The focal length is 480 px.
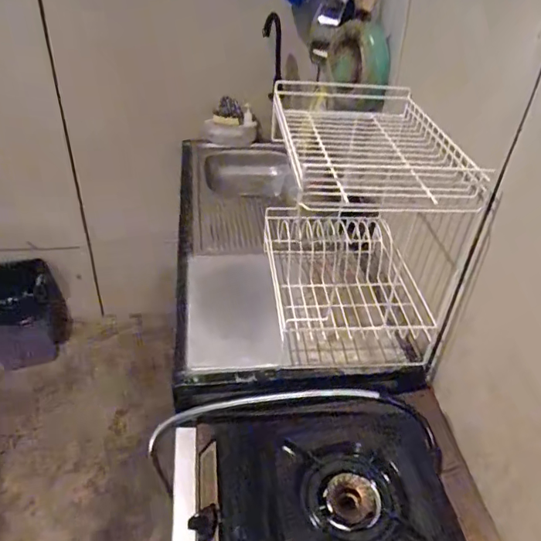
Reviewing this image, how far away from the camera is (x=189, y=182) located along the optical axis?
6.311ft

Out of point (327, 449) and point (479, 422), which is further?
point (479, 422)

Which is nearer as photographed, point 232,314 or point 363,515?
point 363,515

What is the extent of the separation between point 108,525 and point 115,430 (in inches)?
14.85

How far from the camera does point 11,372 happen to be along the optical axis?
213.9 cm

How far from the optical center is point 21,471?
1.782 m

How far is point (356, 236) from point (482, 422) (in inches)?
20.14

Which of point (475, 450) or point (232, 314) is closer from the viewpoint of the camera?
point (475, 450)

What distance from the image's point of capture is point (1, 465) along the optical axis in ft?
5.936

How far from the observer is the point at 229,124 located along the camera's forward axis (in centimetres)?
189.8

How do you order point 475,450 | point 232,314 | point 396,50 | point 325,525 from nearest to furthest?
point 325,525
point 475,450
point 396,50
point 232,314

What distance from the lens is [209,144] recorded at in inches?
75.00

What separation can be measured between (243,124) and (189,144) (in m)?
0.226

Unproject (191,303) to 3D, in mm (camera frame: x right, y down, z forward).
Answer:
(-212, 88, 1289)

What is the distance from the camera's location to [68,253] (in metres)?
2.302

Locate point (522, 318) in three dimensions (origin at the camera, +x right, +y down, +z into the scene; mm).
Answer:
(432, 83, 827)

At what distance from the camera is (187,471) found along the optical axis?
90.9cm

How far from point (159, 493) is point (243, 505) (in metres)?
1.059

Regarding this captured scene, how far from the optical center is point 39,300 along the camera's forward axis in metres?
2.070

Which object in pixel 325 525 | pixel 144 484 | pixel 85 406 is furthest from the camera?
pixel 85 406

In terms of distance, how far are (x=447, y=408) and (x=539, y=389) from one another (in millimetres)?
167

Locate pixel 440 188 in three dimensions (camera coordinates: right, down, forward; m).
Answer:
(0.280, -0.136, 0.794)

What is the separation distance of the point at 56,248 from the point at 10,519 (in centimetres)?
116.8
